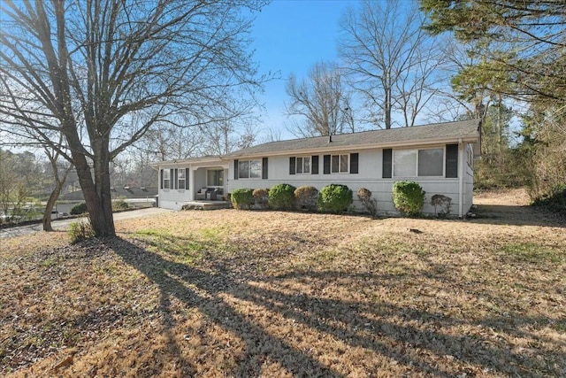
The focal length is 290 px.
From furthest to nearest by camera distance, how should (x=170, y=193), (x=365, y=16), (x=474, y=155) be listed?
(x=365, y=16) > (x=170, y=193) > (x=474, y=155)

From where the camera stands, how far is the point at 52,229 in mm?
12594

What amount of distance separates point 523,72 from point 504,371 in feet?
23.5

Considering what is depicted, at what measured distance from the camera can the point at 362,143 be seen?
38.5ft

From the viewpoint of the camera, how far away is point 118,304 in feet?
14.0

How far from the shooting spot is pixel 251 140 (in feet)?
103

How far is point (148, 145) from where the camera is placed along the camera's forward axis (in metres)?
8.15

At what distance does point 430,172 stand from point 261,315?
9.17 meters

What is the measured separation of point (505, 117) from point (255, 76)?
83.7 ft

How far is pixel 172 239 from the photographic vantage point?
26.9ft

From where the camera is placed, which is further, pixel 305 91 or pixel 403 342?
pixel 305 91

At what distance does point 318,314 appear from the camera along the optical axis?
354cm

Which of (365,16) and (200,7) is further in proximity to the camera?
(365,16)

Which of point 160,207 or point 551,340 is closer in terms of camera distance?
point 551,340

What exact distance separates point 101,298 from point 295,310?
3.02 meters

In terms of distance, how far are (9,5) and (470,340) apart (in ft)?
32.4

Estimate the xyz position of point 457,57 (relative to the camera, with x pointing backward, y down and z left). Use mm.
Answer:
(-22594, -10129, -13517)

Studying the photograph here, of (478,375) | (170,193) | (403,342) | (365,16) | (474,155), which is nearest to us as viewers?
(478,375)

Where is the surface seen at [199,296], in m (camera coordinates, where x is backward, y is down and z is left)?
(-4.31, 1.58, 1.23)

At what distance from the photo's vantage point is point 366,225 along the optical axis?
916 cm

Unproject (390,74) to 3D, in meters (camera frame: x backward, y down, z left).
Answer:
(-26.25, -10.26, -9.66)

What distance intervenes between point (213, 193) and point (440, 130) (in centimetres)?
1281

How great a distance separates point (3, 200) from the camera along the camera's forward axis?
50.9 ft
